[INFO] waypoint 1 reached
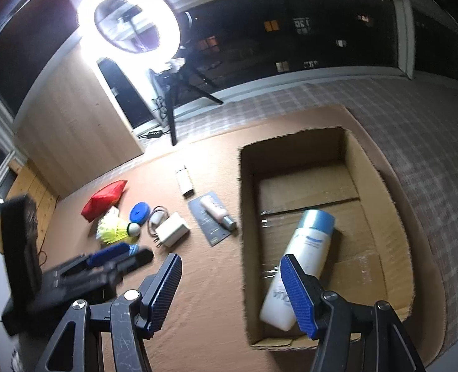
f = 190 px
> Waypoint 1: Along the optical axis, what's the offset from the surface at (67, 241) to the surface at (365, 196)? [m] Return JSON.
{"answer_m": -0.231}
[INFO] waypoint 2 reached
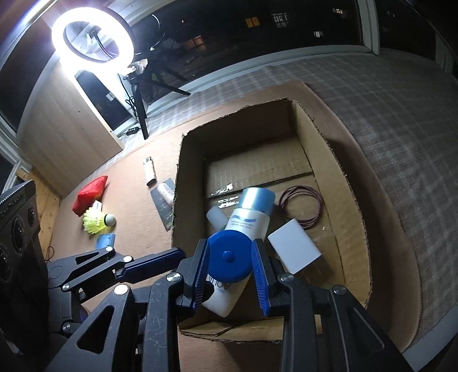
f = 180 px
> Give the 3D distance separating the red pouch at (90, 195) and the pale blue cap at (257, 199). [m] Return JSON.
{"answer_m": 0.411}
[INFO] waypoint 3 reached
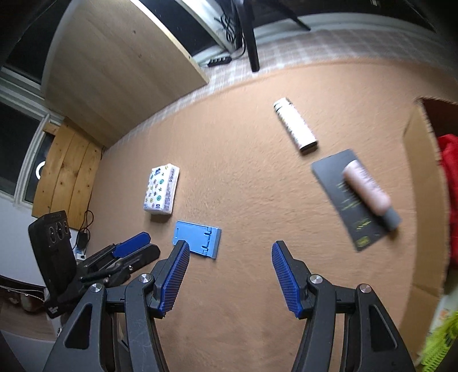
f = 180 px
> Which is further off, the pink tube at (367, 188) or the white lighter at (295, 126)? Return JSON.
{"answer": "white lighter"}
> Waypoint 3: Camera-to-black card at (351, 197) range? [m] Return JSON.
{"answer_m": 0.139}
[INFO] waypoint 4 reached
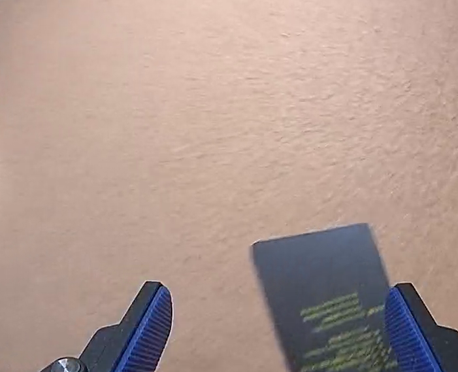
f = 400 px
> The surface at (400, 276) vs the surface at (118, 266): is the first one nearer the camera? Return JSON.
{"answer": true}
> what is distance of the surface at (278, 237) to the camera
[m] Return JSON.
{"answer_m": 0.171}
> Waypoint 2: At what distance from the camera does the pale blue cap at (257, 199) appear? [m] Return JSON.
{"answer_m": 0.191}
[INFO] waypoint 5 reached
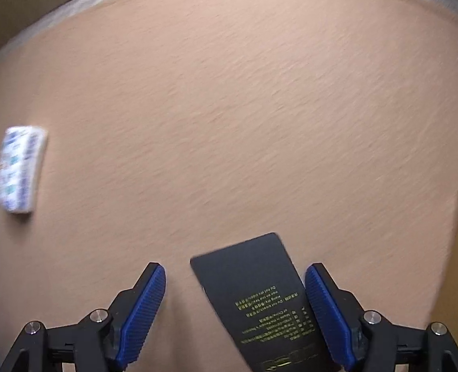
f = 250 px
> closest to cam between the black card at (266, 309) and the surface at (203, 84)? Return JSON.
{"answer": "black card at (266, 309)"}
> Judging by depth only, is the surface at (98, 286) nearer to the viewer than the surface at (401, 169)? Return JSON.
{"answer": false}
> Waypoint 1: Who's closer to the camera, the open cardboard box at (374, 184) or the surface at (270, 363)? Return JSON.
{"answer": "surface at (270, 363)"}
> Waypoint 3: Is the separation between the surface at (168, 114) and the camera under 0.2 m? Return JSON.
{"answer": false}
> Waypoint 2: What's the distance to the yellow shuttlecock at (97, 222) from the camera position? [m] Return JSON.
{"answer_m": 0.305}
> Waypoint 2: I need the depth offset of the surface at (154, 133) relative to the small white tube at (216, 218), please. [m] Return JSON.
{"answer_m": 0.215}
